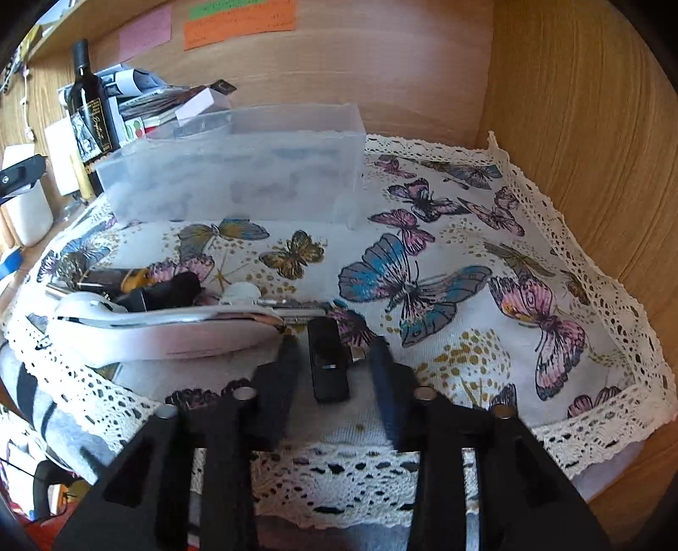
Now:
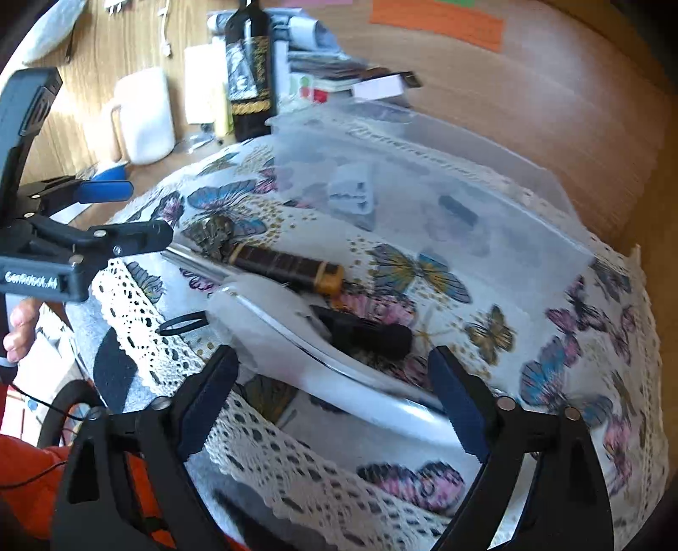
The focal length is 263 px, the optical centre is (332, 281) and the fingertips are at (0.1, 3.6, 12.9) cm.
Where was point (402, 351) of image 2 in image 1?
[191, 295]
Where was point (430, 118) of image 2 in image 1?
[238, 110]
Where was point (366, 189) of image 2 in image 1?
[181, 189]
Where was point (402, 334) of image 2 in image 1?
[186, 279]
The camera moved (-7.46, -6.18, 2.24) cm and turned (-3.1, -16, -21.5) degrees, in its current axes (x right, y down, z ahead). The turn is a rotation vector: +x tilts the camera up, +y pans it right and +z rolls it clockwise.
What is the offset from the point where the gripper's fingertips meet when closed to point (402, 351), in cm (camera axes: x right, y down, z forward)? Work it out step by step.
Match in image 1: (191, 295)
Lens distortion: too large to triangulate
Depth by eye ≈ 12.8 cm
Right of the camera ≈ 3.6 cm
Down from the camera ≈ 3.6 cm
Offset = (right, down, depth) − fingertips = (3.6, 3.6, 12.8) − (0.1, 3.6, 12.9) = (3.5, 0.0, -0.1) cm
Between the fingers? maybe
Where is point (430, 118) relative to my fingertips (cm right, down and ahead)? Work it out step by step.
Match in image 1: (238, 110)
Lens distortion: too large to triangulate
Depth by eye ≈ 23.5 cm
Right of the camera ≈ 10.9 cm
Down from the camera ≈ -18.0 cm
Offset = (right, down, depth) − fingertips = (10.9, -18.0, 23.5) − (0.1, 3.6, 12.9) = (10.8, -21.6, 10.6) cm
Between the fingers? no
